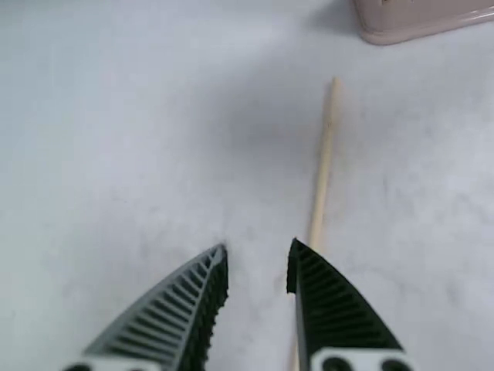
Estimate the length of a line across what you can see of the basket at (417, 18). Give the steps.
Actual size ≈ 6.5 cm
Opposite edges: (358, 22), (482, 22)
Size in the image = 482 - 358 = 124 px
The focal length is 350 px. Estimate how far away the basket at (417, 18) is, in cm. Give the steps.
Distance = focal length * actual size / size in the image = 350 * 6.5 / 124 = 18.3 cm
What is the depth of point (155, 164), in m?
0.20
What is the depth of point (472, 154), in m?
0.17
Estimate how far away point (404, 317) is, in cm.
15.4
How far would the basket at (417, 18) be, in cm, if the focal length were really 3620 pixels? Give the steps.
Distance = focal length * actual size / size in the image = 3620 * 6.5 / 124 = 189.8 cm
